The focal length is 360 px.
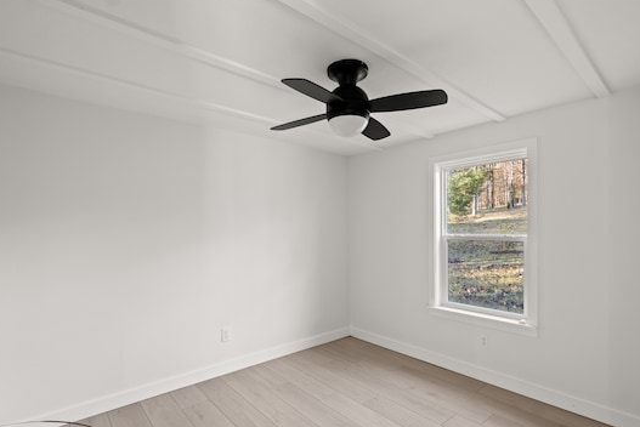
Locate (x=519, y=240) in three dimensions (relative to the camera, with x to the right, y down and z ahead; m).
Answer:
(1.72, 0.24, 3.01)

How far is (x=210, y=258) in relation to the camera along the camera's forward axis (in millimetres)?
3286

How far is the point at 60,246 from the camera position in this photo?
8.38 feet

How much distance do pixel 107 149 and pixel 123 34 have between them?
1238 mm

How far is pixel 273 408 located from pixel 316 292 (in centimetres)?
157

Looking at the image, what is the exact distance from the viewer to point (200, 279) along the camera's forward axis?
3218 millimetres

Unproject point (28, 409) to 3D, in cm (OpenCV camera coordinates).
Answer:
(-193, 130, 241)

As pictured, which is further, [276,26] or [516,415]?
[516,415]

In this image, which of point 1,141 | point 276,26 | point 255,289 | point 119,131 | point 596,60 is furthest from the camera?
point 255,289

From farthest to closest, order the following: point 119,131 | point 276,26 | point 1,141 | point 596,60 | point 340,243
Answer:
point 340,243
point 119,131
point 1,141
point 596,60
point 276,26

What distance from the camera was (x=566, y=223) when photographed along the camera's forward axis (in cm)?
264

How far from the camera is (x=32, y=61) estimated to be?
205 centimetres

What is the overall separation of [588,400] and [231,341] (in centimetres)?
293

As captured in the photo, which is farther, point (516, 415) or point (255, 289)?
point (255, 289)

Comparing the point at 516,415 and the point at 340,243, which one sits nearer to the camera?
the point at 516,415

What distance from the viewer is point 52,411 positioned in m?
2.48

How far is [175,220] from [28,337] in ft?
4.06

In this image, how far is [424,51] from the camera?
6.27 ft

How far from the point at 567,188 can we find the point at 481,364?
1.67 meters

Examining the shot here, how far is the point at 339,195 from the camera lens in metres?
4.38

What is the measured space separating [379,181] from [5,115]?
3.21 metres

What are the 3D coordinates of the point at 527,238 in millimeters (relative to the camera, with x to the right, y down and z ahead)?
(1708, 206, 2870)

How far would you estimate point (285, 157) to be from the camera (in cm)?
387
